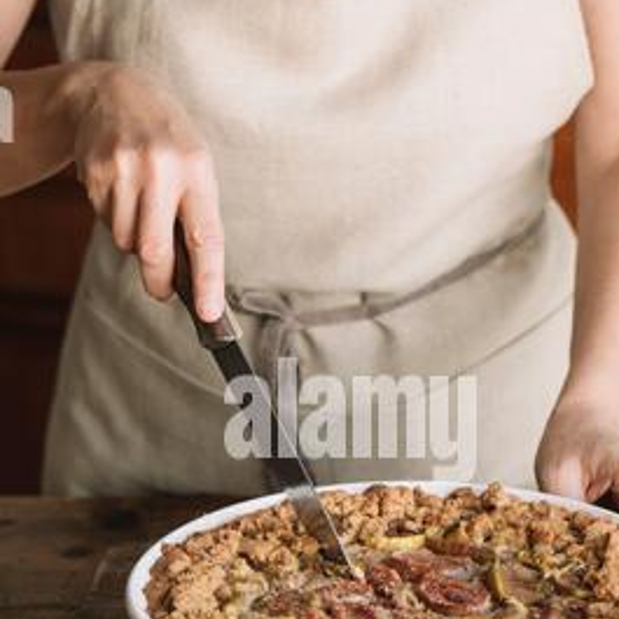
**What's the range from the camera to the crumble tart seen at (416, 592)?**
approximately 130.8 cm

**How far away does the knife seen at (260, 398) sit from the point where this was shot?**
approximately 133.3 cm

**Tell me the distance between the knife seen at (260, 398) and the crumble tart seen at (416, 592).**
approximately 12.8 cm

